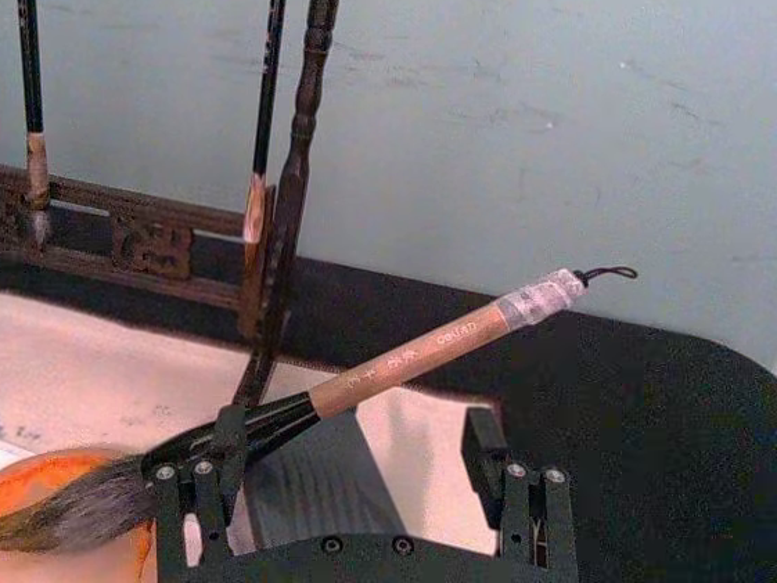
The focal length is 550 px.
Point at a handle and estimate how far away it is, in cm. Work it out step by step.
Location: (525, 306)
Endpoints: (315, 408), (581, 280)
Span in pixels = √((581 - 315)² + (408 - 280)²) = 295 px
Real span ≈ 11.4 cm
Depth = focal length · real span / span in pixels = 550 · 11.4 / 295 = 21.3 cm
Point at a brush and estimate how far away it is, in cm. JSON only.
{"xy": [110, 500], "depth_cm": 21.2}
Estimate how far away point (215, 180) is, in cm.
48.3
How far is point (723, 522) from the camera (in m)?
0.299
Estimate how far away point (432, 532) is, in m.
0.263
